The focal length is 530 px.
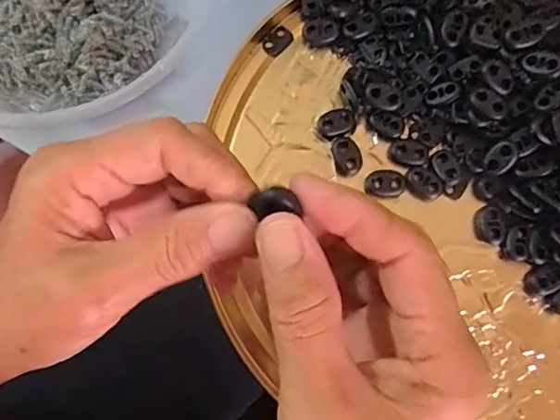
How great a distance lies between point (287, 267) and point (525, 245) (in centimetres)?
18.3

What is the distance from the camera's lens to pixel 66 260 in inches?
7.20

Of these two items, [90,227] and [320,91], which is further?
[320,91]

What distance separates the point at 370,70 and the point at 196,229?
17.1 centimetres

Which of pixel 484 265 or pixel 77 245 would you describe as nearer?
pixel 77 245

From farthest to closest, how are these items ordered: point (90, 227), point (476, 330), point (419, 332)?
1. point (476, 330)
2. point (90, 227)
3. point (419, 332)

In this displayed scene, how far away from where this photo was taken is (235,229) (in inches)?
7.39

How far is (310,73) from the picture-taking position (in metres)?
0.32

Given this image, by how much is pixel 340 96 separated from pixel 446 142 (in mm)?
67

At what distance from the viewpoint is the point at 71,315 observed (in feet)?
0.59

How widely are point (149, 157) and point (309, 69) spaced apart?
0.16 m

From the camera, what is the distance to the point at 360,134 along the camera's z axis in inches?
12.23

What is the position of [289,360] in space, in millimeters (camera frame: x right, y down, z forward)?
(3, 46, 164)

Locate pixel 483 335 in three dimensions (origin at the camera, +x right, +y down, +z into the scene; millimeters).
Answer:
(111, 69, 293)

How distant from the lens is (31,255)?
0.18m

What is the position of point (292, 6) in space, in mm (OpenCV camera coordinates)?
(8, -122, 320)

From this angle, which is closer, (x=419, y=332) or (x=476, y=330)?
(x=419, y=332)

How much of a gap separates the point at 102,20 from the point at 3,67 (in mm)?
63

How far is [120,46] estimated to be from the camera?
0.30 metres

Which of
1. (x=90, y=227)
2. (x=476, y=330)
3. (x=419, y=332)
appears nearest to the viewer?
(x=419, y=332)

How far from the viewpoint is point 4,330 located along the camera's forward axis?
0.614ft

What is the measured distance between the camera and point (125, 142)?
0.18 metres
